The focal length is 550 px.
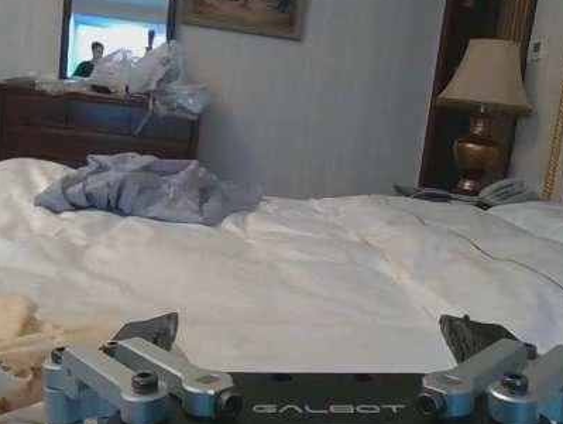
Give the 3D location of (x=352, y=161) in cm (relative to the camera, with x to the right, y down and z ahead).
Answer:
(50.0, -35.6, 391.6)

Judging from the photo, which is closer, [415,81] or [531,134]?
[531,134]

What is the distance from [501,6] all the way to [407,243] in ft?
7.769

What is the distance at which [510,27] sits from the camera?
282.3cm

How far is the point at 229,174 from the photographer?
12.559ft

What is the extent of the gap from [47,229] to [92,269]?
22.1cm

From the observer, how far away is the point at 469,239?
3.733 ft

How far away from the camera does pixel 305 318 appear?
73.5 centimetres

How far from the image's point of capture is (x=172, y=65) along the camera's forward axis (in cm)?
321.7

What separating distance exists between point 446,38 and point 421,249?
10.076 feet

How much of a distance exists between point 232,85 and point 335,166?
90.7cm

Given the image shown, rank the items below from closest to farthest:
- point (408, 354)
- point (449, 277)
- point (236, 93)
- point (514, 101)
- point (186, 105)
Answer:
point (408, 354) < point (449, 277) < point (514, 101) < point (186, 105) < point (236, 93)

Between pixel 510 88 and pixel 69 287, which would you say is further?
pixel 510 88

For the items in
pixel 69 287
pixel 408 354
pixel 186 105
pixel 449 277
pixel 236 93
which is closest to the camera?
pixel 408 354

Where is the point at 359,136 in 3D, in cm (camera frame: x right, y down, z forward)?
(54.7, -53.4, 388.9)

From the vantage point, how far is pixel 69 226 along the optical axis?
1039 mm

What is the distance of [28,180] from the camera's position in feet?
5.007

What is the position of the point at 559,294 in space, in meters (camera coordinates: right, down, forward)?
(0.392, 0.116, 0.777)

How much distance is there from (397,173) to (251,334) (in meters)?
3.433

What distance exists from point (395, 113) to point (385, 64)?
35.0cm

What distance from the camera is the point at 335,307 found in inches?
31.14

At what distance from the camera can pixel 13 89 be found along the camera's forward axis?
310.9 centimetres
